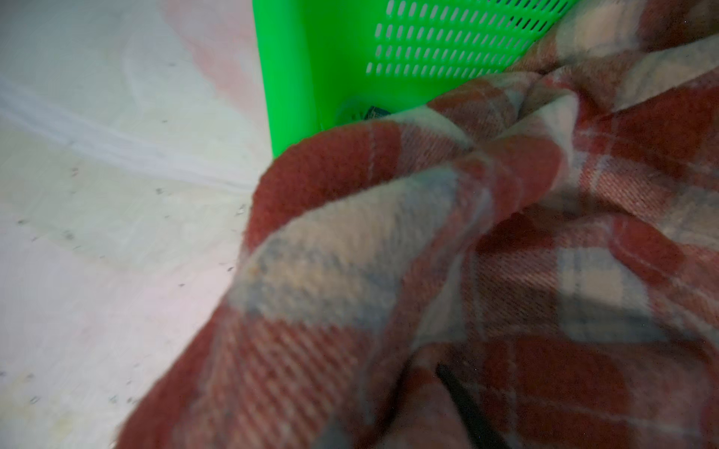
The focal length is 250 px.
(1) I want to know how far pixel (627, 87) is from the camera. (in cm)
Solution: Somewhere near 10.8 cm.
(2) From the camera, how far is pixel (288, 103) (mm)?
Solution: Somewhere near 91 mm.
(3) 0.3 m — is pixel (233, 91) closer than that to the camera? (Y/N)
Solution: Y
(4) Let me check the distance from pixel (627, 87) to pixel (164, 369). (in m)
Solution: About 0.263 m.
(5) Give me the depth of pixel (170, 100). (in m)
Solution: 0.161 m.
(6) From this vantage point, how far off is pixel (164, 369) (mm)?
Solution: It's roughly 143 mm from the lens.
